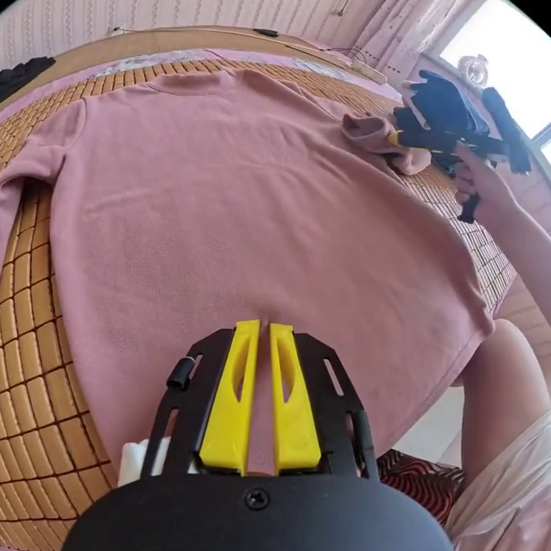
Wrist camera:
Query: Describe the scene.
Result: A dusty pink long-sleeved top is laid out on a tan tiled mat in a room with pale striped wallpaper. A black gripper with yellow fingers is in the foreground, and a person on the right holds another black and yellow gripper near a sleeve. Dark items lie near a bright window at the upper right.
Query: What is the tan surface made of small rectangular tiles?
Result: A woven tile mat, likely bamboo
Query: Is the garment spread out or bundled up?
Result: It is spread out mostly flat, with one sleeve end bunched up.
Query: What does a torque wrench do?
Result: It tightens a bolt or nut to a chosen amount of torque.
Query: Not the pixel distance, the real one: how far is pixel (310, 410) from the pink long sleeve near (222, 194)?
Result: I get 23.7 cm.
